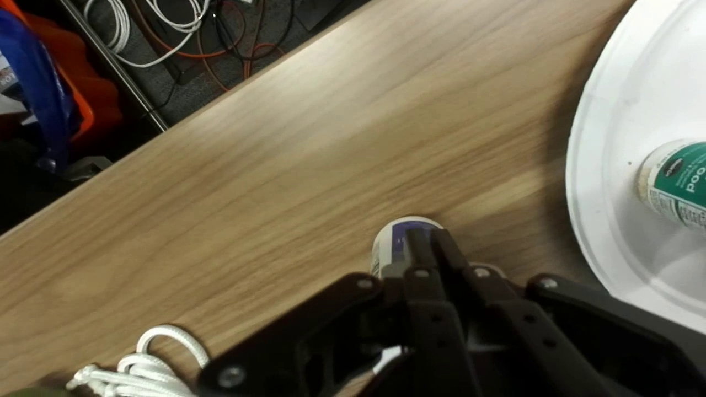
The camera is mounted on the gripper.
Out of pixel <74, 37> and pixel <571, 26>, which is closer in?
Answer:
Pixel <571, 26>, I think.
How far is it from pixel <74, 37> over to pixel <10, 63>? Use millimeters.
Answer:
They're about 293mm apart.
What distance separates pixel <37, 364> from the camera? Use millimeters.
Answer:
292mm.
Need the closer of pixel <496, 127> and pixel <10, 63> to the camera.
Answer:
Pixel <496, 127> is in front.
Where along the depth axis is pixel <113, 300>, counting from the camera? Use millimeters.
Answer:
270mm from the camera.
